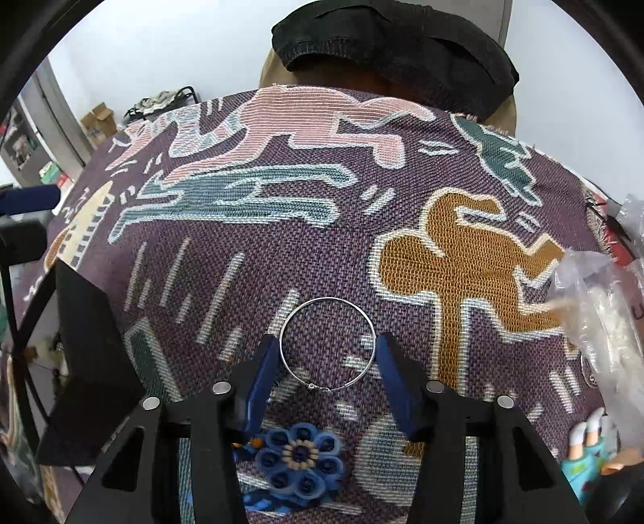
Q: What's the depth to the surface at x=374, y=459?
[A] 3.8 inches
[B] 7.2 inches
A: A
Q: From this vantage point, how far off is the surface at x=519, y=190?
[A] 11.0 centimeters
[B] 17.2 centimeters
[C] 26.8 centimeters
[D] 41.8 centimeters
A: B
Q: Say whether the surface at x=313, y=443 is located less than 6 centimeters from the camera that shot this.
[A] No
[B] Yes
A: A
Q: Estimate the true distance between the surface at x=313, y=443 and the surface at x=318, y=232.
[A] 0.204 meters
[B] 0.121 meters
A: B
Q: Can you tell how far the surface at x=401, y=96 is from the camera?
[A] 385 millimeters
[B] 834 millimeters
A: A
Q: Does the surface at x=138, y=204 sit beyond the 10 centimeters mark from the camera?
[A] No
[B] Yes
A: B
